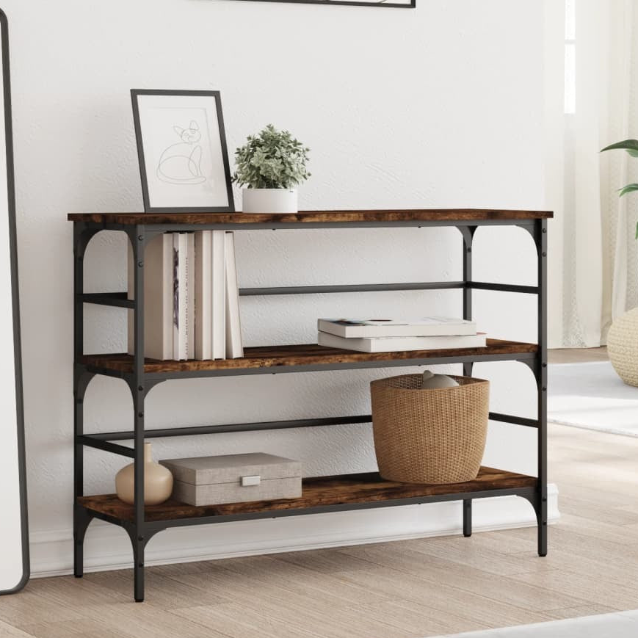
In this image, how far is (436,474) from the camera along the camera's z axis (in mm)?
5059

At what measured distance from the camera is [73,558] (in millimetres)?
4894

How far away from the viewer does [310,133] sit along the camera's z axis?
5262mm

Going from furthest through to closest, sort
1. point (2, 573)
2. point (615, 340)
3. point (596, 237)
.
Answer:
1. point (596, 237)
2. point (615, 340)
3. point (2, 573)

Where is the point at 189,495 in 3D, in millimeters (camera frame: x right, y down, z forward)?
(-274, 373, 4659)

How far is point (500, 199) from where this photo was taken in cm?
566

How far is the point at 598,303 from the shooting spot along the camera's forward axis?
12243mm

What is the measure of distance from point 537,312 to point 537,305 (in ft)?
0.51

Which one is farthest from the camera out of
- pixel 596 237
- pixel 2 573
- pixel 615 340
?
pixel 596 237

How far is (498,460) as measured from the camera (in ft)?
18.7

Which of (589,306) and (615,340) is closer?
(615,340)

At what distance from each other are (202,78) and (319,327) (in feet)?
2.07

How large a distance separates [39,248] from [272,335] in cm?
68

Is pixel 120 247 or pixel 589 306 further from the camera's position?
pixel 589 306

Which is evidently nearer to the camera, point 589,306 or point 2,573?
point 2,573

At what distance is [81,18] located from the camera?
4.83 metres

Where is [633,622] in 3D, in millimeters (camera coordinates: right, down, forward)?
(593, 572, 4155)

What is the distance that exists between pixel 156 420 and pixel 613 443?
9.58ft

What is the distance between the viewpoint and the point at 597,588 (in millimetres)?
4620

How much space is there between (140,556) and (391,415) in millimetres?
828

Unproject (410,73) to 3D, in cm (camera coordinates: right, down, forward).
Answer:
(23, -61, 545)

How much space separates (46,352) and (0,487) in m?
0.38

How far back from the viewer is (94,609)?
4385 mm
